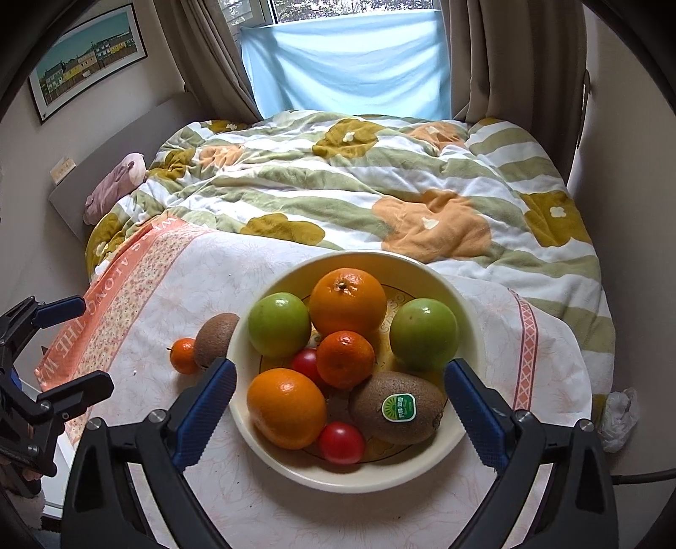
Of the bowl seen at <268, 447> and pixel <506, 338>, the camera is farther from pixel <506, 338>.
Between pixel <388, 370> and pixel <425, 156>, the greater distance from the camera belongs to pixel <425, 156>.
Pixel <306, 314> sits 19.7 centimeters from the camera.
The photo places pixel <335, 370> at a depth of 16.2 centimeters.
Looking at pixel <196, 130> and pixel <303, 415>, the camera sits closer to pixel <303, 415>.
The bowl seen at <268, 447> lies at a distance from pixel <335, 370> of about 7.5 centimeters.
